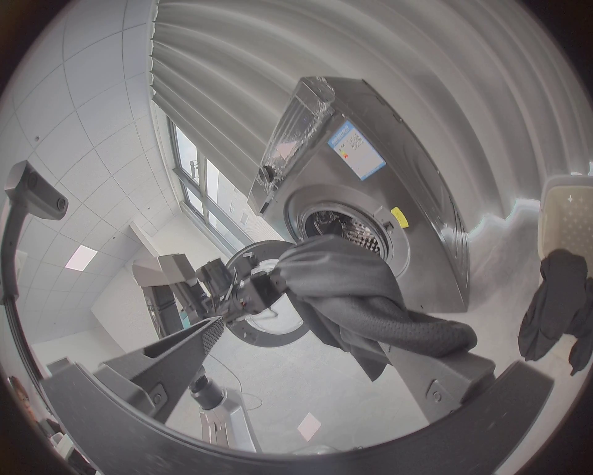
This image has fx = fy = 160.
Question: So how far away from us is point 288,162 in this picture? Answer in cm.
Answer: That's 39.5 cm.

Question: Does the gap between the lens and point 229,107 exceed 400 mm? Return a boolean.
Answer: true

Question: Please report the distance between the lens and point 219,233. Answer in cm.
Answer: Close to 385.6 cm.

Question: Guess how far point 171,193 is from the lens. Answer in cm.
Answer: About 293.1 cm.

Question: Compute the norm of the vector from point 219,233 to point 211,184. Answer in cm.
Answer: Looks like 181.2 cm.

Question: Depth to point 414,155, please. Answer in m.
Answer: I'd say 0.352 m.

